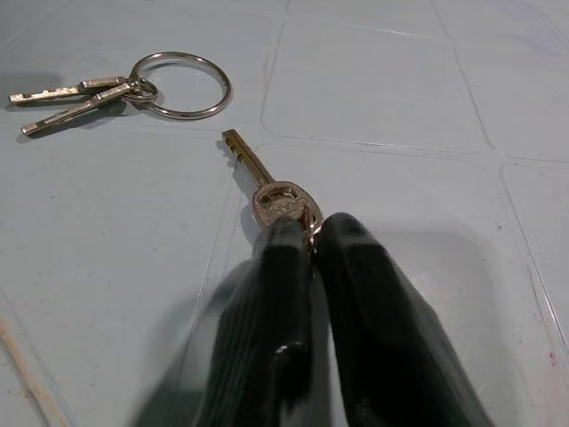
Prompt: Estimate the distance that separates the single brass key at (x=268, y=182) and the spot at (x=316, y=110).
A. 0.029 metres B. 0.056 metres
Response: B.

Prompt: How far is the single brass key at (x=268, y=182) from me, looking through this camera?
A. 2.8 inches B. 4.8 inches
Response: B.

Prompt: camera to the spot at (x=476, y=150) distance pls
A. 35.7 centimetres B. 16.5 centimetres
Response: B.

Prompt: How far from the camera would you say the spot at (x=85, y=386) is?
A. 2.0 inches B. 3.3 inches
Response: B.

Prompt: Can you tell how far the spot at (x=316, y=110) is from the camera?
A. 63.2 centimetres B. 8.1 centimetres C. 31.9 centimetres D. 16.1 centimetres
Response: D.

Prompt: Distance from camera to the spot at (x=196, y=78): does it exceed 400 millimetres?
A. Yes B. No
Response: B.

